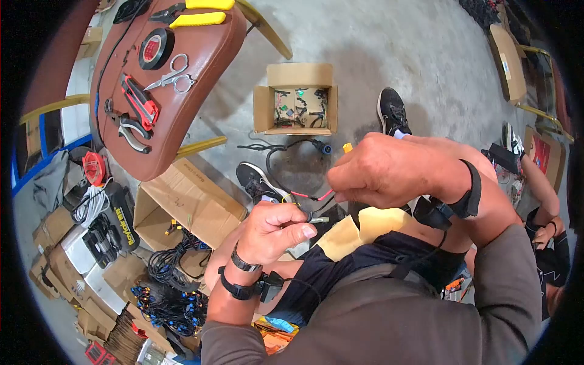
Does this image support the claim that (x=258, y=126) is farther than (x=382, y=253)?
Yes

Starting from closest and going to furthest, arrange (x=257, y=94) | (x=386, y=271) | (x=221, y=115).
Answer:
(x=386, y=271), (x=257, y=94), (x=221, y=115)

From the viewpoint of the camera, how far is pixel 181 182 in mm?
583

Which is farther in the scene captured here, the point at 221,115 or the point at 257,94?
the point at 221,115

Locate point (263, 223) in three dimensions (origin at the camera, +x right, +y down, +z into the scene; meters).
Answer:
(-0.042, 0.047, 0.229)

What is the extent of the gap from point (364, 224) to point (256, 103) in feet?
1.482

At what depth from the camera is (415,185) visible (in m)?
0.161

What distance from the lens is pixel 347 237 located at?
1.622 feet

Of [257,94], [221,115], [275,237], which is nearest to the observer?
[275,237]

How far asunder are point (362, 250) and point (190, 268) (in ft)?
2.309

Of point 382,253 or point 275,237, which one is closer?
point 275,237

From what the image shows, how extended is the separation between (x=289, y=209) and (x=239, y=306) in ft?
0.701

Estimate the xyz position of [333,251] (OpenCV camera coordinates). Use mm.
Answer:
(106, 190, 510)

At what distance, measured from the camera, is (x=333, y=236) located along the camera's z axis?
20.73 inches

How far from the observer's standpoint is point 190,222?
534 millimetres

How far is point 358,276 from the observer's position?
14.52 inches

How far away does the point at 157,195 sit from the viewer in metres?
0.507

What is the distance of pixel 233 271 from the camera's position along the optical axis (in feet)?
0.883

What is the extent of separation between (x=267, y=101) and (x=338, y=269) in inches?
20.49

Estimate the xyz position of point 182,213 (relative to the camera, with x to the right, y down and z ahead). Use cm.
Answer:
(-38.1, 9.3, 53.3)

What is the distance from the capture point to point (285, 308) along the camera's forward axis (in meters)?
0.374

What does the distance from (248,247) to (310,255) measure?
0.314 m

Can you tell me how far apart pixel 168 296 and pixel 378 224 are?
1.390m
